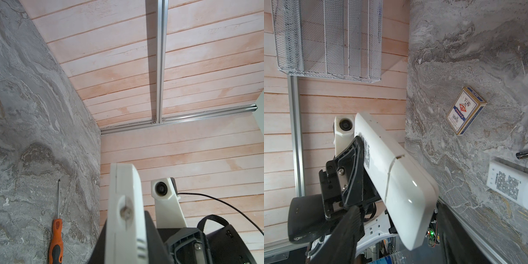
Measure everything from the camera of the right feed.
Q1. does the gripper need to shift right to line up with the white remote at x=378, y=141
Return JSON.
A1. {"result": false}

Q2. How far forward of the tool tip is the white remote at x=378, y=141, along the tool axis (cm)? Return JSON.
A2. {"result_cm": 5.1}

